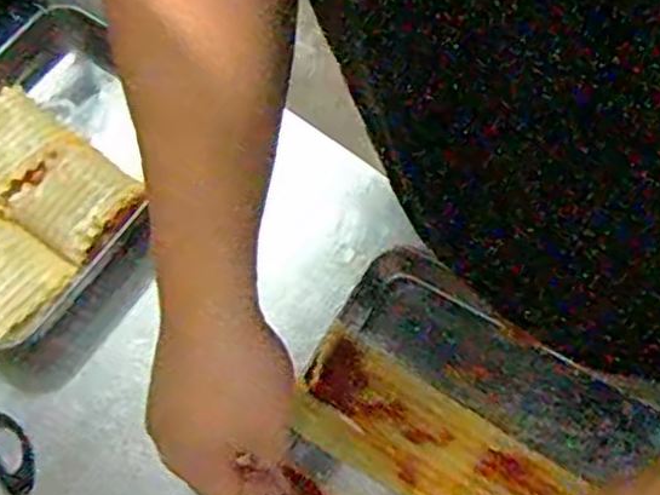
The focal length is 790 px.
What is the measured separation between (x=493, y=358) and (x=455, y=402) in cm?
4.0

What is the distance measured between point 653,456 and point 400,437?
17.1cm

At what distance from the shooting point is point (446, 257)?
1.692ft

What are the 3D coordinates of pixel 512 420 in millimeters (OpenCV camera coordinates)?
(118, 109, 496)

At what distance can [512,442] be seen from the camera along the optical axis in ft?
1.61

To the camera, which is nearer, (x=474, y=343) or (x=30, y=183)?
(x=474, y=343)

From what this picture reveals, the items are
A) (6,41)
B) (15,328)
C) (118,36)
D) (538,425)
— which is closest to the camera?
(118,36)

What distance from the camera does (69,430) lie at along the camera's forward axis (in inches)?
24.28

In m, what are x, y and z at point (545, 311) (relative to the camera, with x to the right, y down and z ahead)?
(0.139, 0.041, 0.492)

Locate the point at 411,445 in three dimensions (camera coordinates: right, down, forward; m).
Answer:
(0.058, 0.134, 0.541)

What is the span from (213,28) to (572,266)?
25.4 cm

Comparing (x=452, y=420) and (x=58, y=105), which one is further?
(x=58, y=105)

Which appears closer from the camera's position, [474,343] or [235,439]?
[235,439]

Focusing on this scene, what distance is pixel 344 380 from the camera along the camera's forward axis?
56.6cm

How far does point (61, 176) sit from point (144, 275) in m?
0.10

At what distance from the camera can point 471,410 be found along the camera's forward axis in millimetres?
517

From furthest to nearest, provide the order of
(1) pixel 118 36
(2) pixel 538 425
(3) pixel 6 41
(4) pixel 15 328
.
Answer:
(3) pixel 6 41 → (4) pixel 15 328 → (2) pixel 538 425 → (1) pixel 118 36

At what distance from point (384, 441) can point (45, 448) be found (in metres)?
0.25

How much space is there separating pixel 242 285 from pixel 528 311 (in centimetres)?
18.8

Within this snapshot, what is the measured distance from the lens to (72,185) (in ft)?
2.12

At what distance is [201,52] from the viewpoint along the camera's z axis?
427 millimetres

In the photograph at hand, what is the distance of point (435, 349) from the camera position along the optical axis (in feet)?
1.75

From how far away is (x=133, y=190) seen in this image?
642 millimetres
